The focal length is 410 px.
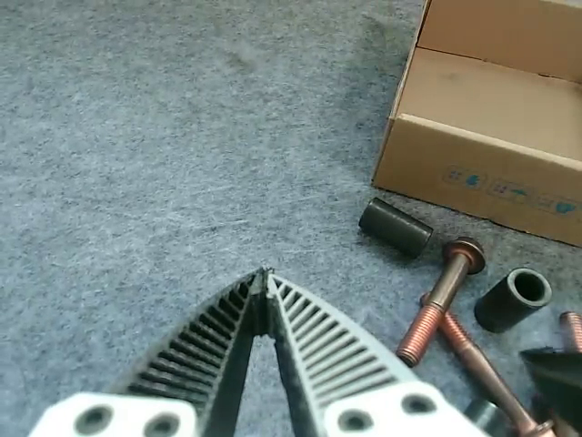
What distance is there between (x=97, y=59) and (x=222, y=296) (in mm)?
260

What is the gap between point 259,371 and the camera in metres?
0.175

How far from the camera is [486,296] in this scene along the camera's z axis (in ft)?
0.602

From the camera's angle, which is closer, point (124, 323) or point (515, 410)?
point (515, 410)

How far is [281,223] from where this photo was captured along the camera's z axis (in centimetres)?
21.8

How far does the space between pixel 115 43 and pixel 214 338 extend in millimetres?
290

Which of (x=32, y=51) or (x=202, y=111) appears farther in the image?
(x=32, y=51)

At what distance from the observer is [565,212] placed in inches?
7.82

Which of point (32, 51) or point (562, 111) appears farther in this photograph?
point (32, 51)

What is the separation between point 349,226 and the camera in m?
0.218

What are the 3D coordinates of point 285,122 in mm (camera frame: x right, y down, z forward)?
(-3, -62, 263)

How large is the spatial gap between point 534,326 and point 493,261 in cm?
3.5

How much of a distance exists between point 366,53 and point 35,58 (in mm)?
243

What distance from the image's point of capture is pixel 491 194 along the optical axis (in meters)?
0.206

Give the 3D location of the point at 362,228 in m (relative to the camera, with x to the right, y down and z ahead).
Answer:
(0.037, 0.005, 0.212)

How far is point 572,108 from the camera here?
0.269 metres

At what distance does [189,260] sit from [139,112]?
0.392 feet

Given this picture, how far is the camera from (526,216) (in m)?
0.209

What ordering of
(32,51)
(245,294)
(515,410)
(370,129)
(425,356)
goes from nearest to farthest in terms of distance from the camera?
(245,294) < (515,410) < (425,356) < (370,129) < (32,51)

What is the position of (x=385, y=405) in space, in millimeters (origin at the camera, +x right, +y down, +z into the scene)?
(17, 33, 73)

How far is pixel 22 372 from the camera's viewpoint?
0.574ft

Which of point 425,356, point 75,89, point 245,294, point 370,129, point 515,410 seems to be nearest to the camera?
point 245,294

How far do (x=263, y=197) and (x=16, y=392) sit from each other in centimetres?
14.2
